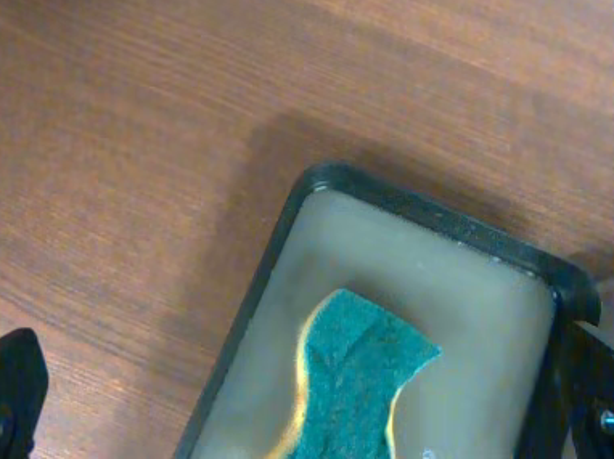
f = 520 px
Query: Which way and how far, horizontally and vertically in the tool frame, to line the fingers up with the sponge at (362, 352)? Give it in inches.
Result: Right by 1.3in / down by 5.6in.
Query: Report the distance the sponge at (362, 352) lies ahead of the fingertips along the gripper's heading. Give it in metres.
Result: 0.142m.
